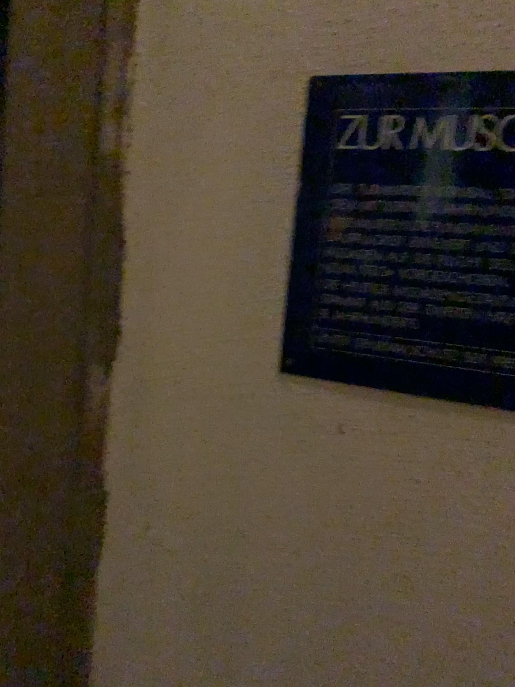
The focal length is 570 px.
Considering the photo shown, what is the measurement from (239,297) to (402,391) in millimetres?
183

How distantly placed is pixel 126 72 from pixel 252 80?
151 mm

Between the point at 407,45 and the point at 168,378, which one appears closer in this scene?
the point at 407,45

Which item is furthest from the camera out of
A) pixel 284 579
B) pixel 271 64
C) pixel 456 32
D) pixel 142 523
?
pixel 142 523

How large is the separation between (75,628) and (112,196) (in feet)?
1.66

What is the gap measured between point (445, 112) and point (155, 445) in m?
0.44

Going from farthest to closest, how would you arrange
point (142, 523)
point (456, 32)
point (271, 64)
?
point (142, 523)
point (271, 64)
point (456, 32)

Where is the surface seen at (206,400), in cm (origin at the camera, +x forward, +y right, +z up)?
(60, -5, -7)

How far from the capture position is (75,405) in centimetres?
70

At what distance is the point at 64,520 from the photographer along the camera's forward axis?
0.69m

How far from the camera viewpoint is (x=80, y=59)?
65cm

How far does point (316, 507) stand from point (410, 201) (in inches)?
11.9

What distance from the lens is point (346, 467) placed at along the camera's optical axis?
0.55m

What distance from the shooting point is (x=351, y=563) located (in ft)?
1.82

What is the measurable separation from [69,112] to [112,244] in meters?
0.18

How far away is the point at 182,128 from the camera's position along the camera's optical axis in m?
0.59

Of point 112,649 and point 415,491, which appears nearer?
point 415,491

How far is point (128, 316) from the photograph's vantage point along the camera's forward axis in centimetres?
62

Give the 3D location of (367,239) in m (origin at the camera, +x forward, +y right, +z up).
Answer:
(0.52, 0.10, 0.09)

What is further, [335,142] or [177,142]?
[177,142]

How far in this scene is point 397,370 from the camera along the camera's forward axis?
1.72ft

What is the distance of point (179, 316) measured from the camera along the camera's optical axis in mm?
605

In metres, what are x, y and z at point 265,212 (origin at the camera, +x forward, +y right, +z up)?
(0.56, 0.01, 0.12)
